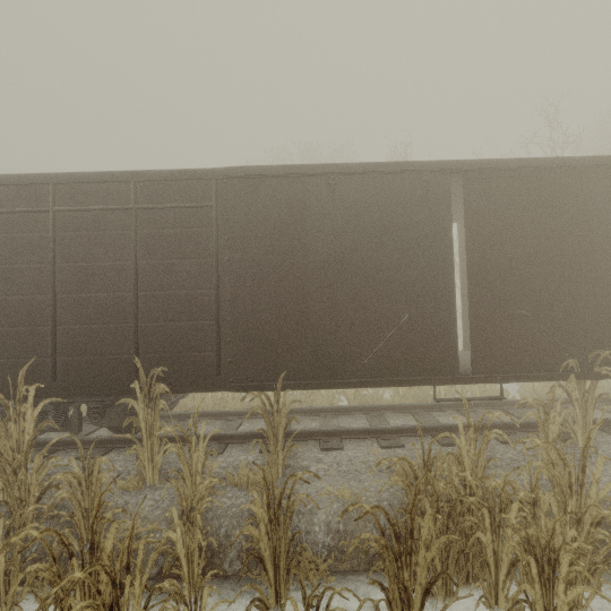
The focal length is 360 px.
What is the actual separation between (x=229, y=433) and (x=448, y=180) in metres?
5.85

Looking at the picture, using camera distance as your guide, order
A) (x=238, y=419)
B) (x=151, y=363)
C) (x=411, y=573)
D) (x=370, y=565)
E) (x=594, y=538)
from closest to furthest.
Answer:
(x=411, y=573)
(x=594, y=538)
(x=370, y=565)
(x=151, y=363)
(x=238, y=419)

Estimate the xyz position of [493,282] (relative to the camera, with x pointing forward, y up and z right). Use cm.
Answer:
(583, 39, 312)

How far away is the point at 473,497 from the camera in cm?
370

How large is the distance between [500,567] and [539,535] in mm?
947

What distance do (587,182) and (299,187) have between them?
15.8ft

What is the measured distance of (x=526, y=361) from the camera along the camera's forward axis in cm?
579

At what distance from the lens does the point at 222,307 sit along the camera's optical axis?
6011 mm

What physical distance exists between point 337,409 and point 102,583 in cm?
554

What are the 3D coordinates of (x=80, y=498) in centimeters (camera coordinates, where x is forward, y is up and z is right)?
(475, -243, -282)

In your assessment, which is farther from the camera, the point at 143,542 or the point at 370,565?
the point at 370,565

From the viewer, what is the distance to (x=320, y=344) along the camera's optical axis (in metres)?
5.91

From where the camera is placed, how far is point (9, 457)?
206 inches

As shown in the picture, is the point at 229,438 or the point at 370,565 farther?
the point at 229,438

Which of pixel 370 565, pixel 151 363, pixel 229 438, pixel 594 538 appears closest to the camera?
pixel 594 538

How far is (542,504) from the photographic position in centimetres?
373

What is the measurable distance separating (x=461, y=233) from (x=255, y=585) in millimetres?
8555

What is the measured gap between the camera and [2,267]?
6146 mm

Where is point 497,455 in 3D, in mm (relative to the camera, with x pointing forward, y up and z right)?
(5766, -2414, 3109)

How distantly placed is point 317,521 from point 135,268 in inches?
183

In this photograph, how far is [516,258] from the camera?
19.1 feet

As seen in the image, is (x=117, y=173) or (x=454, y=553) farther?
(x=117, y=173)

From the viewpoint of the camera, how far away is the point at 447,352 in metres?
5.84
